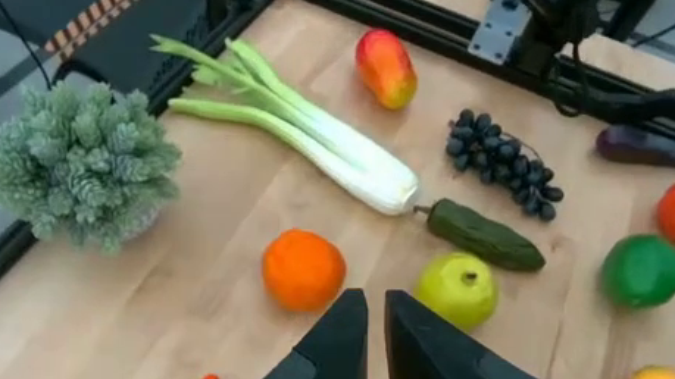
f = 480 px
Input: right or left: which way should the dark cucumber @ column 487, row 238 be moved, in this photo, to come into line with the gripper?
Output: left
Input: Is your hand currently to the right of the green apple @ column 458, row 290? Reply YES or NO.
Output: NO
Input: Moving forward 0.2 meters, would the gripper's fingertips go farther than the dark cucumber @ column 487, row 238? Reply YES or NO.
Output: NO
